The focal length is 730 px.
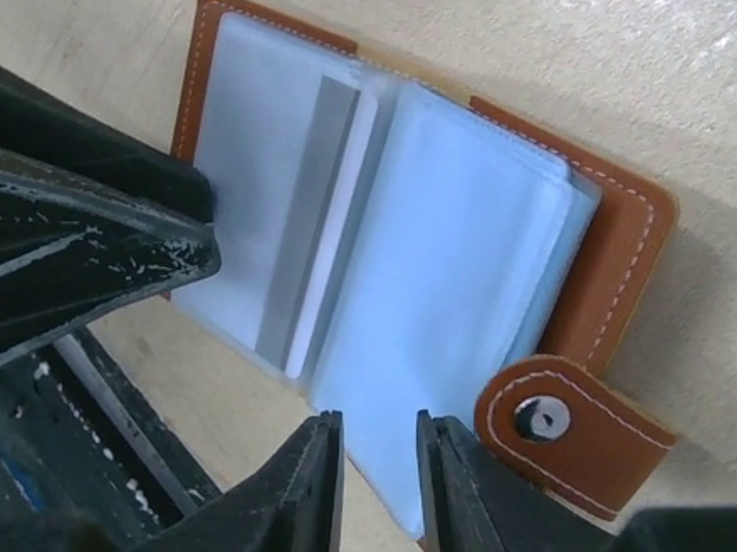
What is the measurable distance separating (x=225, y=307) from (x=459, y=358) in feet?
0.292

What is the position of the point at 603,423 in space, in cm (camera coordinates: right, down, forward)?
(4.4, 2.8, 13.6)

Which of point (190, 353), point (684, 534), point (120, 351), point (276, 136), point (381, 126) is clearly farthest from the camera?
point (120, 351)

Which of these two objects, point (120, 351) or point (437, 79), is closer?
point (437, 79)

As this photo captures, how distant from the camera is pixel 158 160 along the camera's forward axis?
0.667 feet

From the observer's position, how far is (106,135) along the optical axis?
7.64 inches

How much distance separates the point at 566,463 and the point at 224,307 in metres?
0.123

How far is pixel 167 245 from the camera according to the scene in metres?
0.186

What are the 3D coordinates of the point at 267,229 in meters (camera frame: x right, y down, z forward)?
(-0.028, -0.013, 0.208)

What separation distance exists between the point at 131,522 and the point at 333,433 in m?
0.195

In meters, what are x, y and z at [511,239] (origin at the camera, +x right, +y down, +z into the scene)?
(0.029, -0.008, 0.149)

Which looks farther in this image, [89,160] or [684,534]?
[89,160]

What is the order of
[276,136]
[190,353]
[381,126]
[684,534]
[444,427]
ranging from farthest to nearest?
[190,353] > [276,136] > [381,126] > [444,427] > [684,534]

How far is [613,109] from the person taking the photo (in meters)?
0.156

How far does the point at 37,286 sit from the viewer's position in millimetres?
180

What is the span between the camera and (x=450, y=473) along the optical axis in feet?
0.352

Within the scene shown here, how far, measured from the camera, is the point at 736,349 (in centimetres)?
14.8

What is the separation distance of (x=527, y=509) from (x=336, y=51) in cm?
13.9

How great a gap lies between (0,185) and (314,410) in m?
0.101

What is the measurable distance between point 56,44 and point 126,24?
0.046m

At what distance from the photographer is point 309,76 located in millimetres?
190

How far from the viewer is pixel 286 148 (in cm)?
19.9

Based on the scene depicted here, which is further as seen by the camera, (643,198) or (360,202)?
(360,202)
